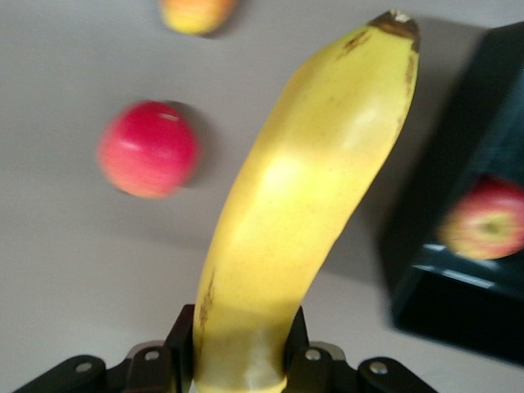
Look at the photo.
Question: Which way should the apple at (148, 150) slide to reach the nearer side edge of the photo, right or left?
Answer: left

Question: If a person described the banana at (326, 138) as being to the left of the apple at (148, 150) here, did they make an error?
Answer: yes

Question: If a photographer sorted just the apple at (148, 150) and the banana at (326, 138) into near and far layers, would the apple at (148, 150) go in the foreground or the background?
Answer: the background

